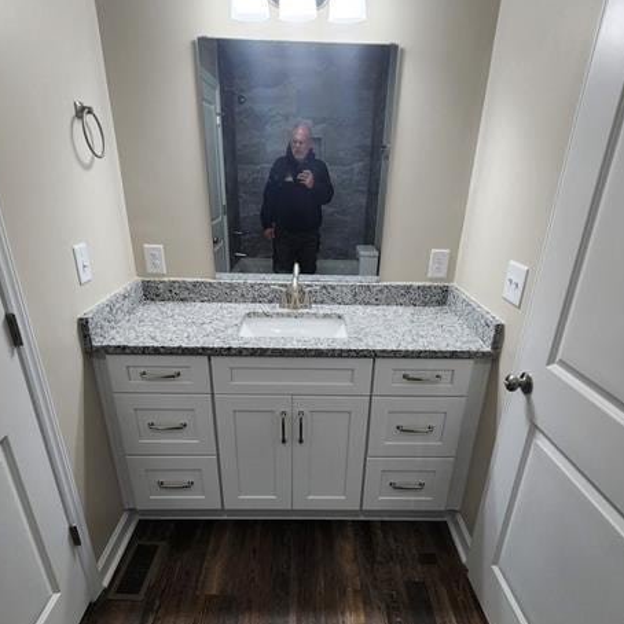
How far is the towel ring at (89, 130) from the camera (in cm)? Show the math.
Endpoints: (76, 100), (103, 159)
Real size ≈ 21.4 cm
Apparent size = √((103 − 76)² + (159 − 100)²) = 65 px
Focal length ≈ 420 px
Depth = focal length × real size / apparent size = 420 × 21.4 / 65 = 138.3 cm
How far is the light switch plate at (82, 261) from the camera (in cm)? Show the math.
Endpoints: (78, 243), (87, 283)
Real size ≈ 13.7 cm
Apparent size = √((87 − 78)² + (283 − 243)²) = 41 px
Depth = focal length × real size / apparent size = 420 × 13.7 / 41 = 140.3 cm
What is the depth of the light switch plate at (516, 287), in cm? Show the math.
Endpoints: (519, 262), (510, 304)
Real size ≈ 13.8 cm
Apparent size = √((519 − 510)² + (304 − 262)²) = 43 px
Depth = focal length × real size / apparent size = 420 × 13.8 / 43 = 134.8 cm
